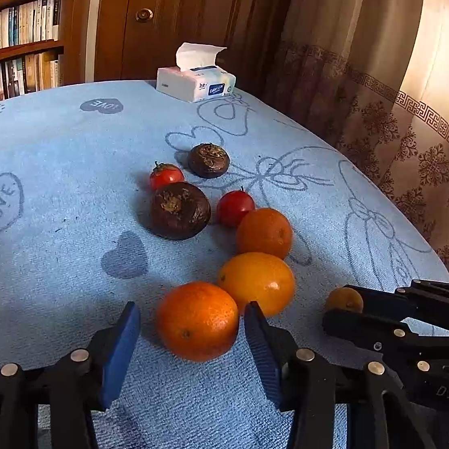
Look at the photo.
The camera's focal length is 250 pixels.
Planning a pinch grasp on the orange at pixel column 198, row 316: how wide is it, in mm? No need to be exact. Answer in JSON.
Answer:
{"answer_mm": 37}
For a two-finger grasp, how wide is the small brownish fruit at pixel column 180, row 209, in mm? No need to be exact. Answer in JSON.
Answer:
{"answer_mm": 40}
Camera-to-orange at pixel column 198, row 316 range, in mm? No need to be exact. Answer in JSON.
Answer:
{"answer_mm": 103}
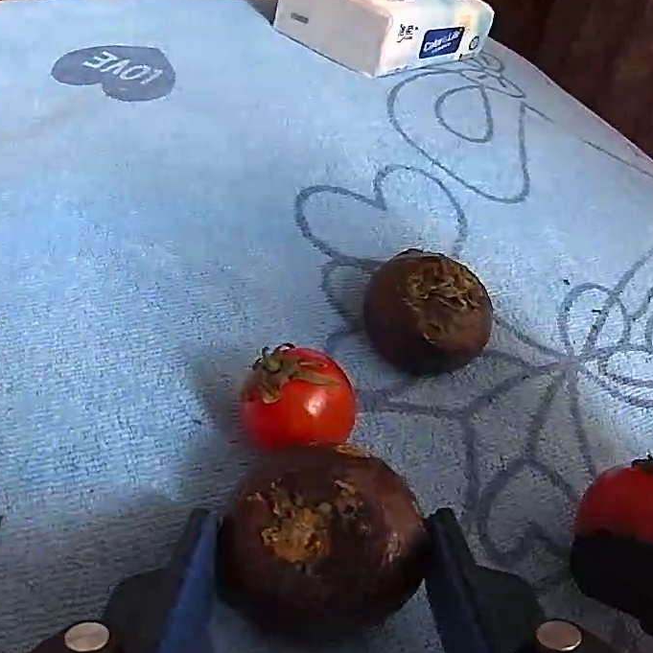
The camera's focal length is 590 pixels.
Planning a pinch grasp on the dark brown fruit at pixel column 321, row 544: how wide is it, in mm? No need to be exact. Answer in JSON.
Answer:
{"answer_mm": 41}
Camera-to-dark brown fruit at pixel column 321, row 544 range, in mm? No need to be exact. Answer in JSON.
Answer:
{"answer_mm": 109}
